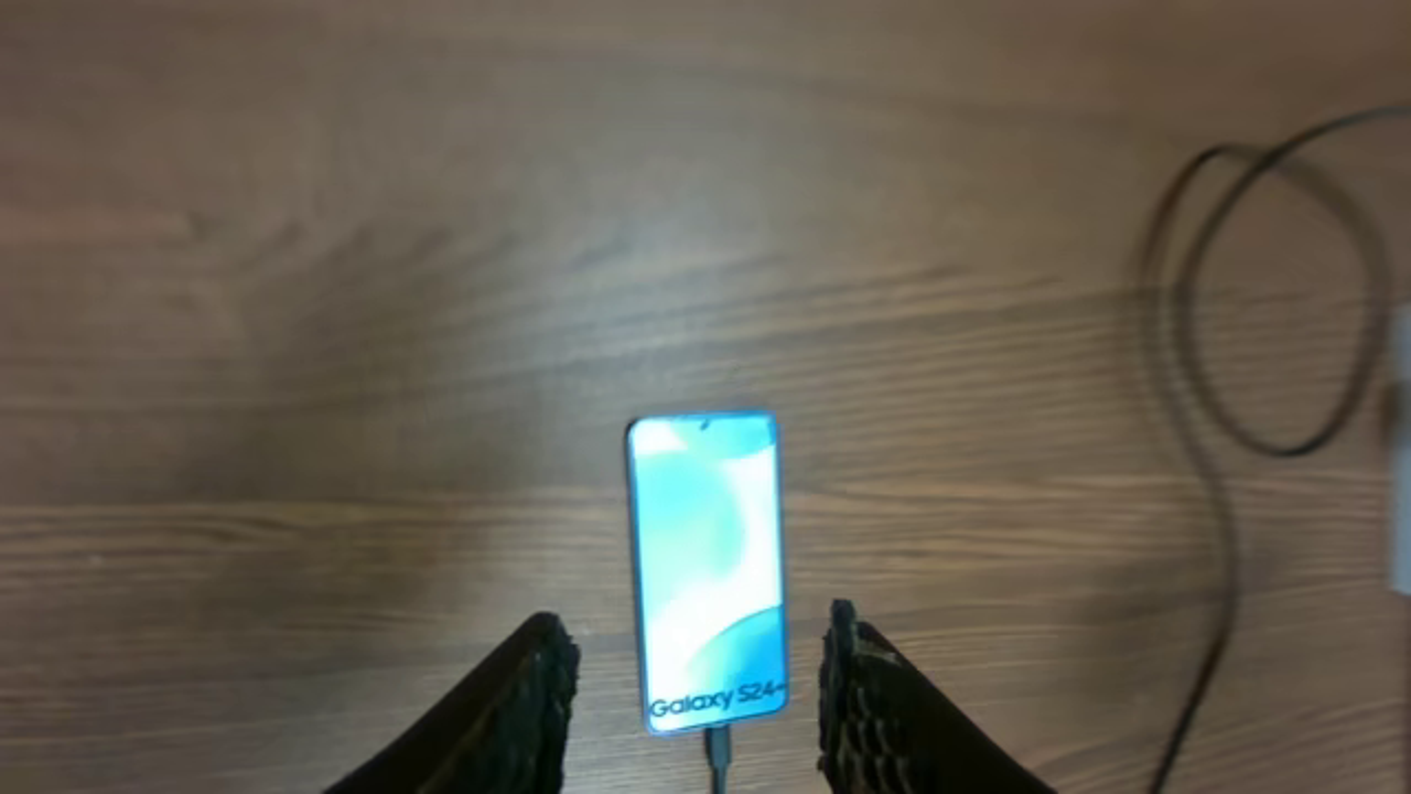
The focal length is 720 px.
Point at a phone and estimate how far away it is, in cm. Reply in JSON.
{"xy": [702, 455], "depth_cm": 35.4}
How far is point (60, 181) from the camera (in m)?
0.286
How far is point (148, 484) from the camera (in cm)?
29.8
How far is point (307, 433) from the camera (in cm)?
31.4
